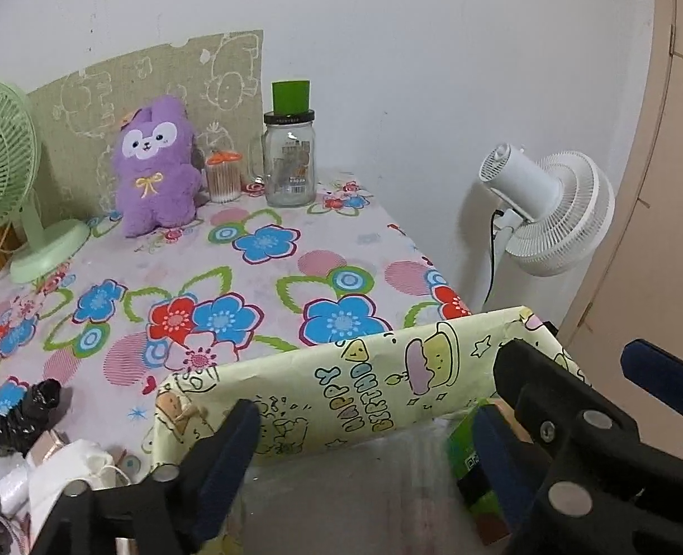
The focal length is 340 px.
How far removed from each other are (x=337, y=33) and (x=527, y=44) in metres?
0.419

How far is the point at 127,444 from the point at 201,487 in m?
0.194

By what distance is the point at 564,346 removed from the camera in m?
1.129

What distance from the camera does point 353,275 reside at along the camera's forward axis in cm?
36.4

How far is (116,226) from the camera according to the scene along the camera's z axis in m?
0.484

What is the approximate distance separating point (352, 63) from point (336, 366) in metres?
0.563

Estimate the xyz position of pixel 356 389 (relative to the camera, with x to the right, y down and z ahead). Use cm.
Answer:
(0.7, 5.4, 16.1)

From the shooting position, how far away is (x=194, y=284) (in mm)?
350

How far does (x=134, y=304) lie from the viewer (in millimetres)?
323

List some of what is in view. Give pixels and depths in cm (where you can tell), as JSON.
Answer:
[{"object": "floral tablecloth", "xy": [260, 281], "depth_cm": 35.3}, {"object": "yellow birthday-paper box", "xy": [338, 399], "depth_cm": 16.0}, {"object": "clear plastic bag", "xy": [361, 527]}, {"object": "purple plush", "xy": [157, 164], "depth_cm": 42.5}]

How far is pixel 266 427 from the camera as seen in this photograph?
158 mm

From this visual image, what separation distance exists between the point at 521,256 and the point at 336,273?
44.0 centimetres

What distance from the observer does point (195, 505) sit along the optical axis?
0.060 m

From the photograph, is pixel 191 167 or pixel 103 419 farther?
pixel 191 167

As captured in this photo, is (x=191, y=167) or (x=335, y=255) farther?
(x=191, y=167)

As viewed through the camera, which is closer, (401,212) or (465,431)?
(465,431)

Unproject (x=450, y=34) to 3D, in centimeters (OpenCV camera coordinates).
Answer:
(19.5, -47.5, 51.8)

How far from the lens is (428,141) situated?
0.647 m
